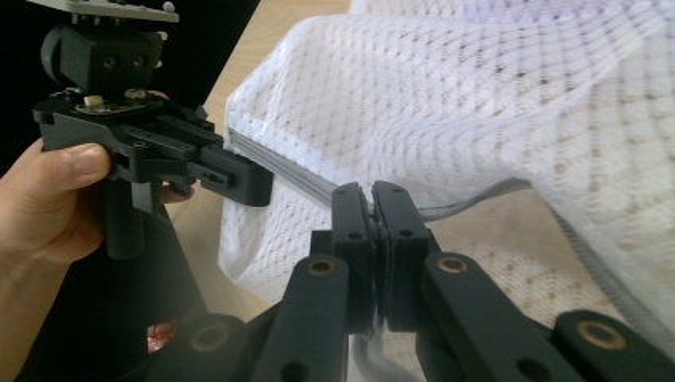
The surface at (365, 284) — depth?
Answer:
7.8 cm.
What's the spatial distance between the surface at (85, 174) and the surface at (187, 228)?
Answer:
20.9 cm.
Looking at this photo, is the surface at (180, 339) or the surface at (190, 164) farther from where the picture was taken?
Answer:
The surface at (190, 164).
